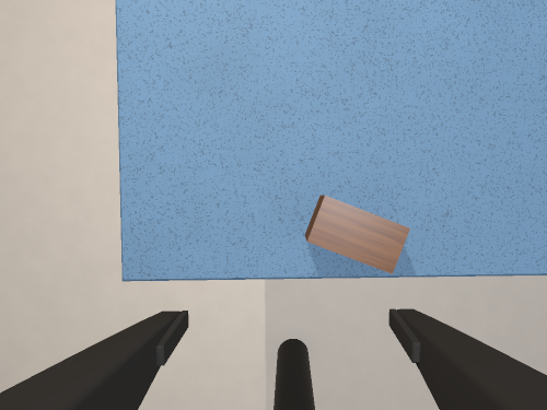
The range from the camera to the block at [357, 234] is 8.8 in.
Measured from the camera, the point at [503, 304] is 36.6 in away.
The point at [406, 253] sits 10.1 in from the camera.
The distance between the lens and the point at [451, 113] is 9.9 in.
